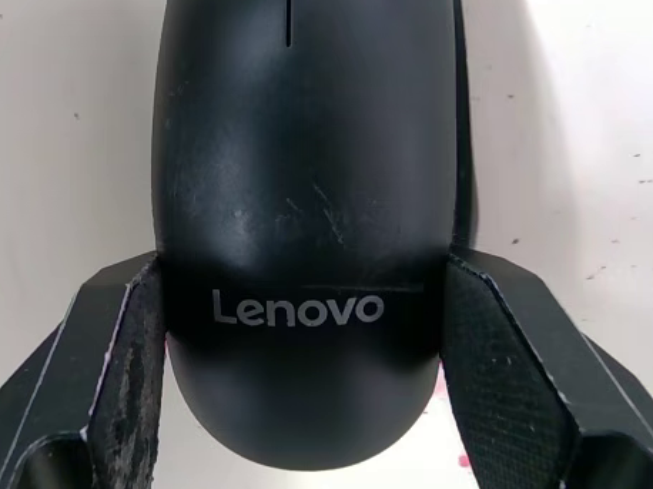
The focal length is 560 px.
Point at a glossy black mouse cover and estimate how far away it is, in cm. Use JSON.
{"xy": [305, 139], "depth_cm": 8.3}
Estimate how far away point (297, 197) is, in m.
0.082
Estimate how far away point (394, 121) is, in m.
0.084
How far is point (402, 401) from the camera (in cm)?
8.9
